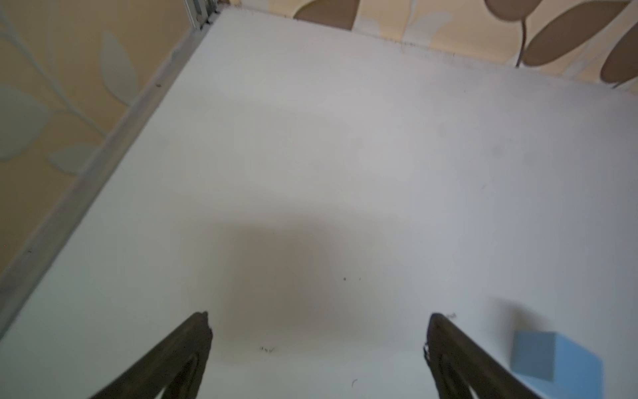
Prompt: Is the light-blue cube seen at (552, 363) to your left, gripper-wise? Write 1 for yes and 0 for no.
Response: 0

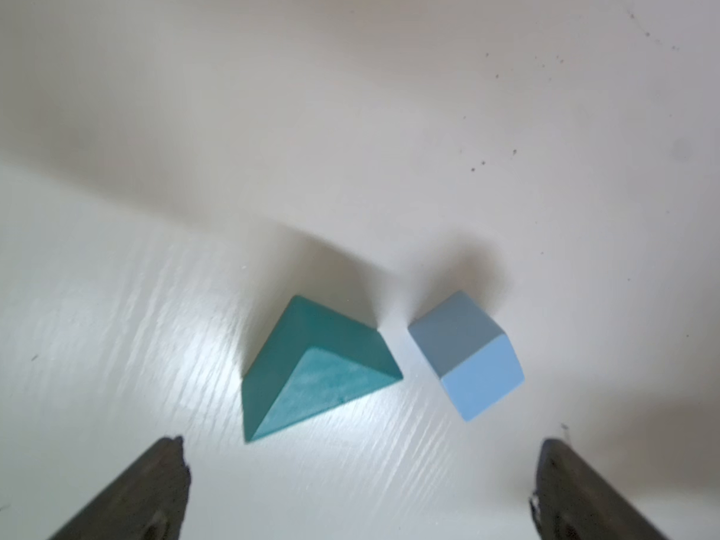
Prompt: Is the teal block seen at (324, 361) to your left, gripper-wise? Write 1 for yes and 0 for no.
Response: 1

